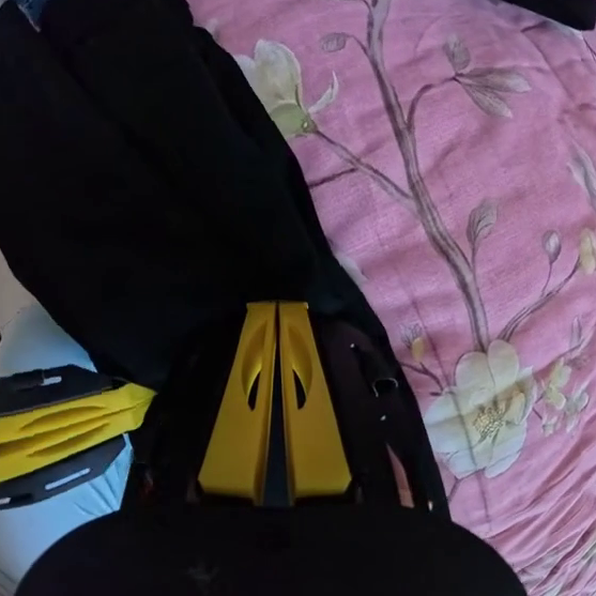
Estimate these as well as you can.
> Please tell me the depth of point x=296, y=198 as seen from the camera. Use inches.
6.7in
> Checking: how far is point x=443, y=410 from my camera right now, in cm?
18.4cm
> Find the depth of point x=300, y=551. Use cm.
4.1cm
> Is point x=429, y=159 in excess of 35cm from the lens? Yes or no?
No
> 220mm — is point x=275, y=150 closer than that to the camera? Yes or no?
Yes
